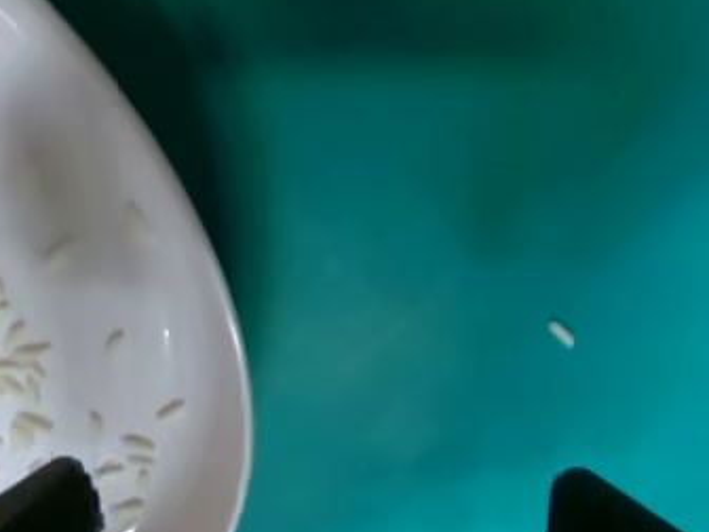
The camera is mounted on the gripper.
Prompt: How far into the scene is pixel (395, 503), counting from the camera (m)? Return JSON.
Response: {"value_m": 0.150}

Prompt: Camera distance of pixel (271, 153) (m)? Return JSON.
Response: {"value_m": 0.108}

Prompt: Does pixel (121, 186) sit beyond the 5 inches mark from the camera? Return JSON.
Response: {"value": false}

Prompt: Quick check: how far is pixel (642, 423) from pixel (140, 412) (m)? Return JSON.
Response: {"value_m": 0.099}

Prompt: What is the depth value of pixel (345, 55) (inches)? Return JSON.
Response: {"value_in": 4.0}

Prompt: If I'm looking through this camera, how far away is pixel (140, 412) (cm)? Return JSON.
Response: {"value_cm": 12.7}

